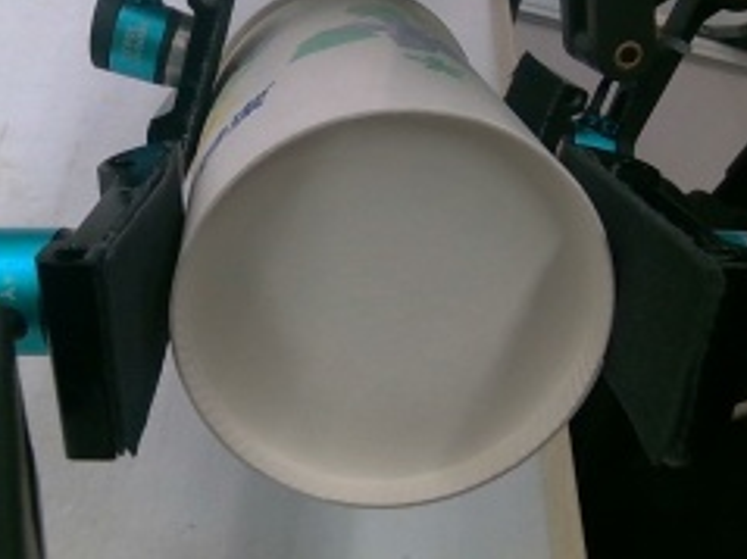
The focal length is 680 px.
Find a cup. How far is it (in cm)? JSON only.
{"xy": [395, 276], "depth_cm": 7.9}
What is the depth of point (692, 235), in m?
0.079
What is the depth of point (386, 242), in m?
0.078
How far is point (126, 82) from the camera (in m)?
0.228
